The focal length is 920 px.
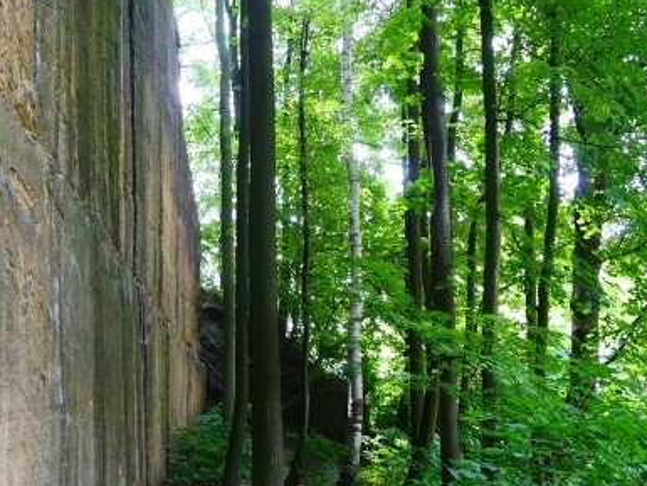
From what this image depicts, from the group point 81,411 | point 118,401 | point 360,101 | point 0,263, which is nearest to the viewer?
point 0,263

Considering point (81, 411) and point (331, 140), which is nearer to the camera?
point (81, 411)

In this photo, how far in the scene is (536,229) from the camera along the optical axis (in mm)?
19576

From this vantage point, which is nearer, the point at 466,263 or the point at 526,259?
the point at 526,259

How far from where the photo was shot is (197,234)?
30140 millimetres

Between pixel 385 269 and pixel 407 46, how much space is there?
398cm

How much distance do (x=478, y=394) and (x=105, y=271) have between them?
5462mm

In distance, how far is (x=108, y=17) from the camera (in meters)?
13.7

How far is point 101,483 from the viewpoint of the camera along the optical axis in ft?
39.1

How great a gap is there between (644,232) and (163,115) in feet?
34.4

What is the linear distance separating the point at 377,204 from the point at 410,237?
5.79m

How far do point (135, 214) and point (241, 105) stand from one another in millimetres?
4826

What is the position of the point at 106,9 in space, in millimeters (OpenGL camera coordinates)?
(-3281, 3550, -13583)

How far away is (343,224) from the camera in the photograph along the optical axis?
20.3 m

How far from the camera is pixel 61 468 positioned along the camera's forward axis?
395 inches

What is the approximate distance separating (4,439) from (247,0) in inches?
261

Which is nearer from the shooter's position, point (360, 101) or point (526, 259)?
point (526, 259)

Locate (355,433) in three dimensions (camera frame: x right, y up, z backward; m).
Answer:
(0.55, -3.55, -17.44)

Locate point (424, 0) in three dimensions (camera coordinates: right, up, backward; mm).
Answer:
(1313, 3252, -12698)

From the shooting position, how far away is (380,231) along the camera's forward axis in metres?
21.7

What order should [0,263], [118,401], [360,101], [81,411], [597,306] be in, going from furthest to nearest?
[360,101] > [597,306] > [118,401] > [81,411] > [0,263]

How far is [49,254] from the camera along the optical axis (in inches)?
397

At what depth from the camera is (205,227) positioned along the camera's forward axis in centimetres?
3380
